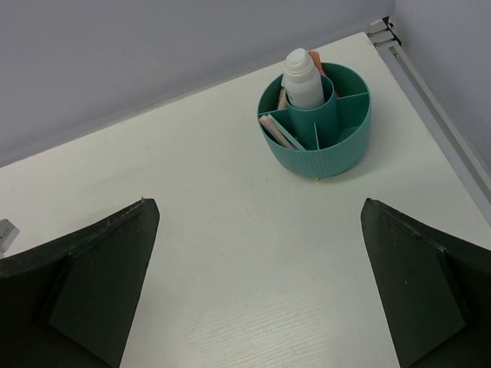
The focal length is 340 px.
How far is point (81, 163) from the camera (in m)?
0.642
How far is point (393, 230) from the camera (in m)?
0.112
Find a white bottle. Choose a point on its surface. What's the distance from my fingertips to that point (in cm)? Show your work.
Where the fingertips would meet: at (257, 206), depth ≈ 14.9 cm
White bottle: at (301, 75), depth ≈ 38.1 cm
Ahead = object depth − fingertip depth = 38.1 − 14.9 = 23.2 cm
Right of the fingertips ≈ 4.9 cm
Down from the fingertips ≈ -11.4 cm
Total distance = √(ahead² + right² + down²) = √(23.2² + 4.9² + (-11.4)²) = 26.3 cm
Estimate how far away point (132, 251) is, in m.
0.122
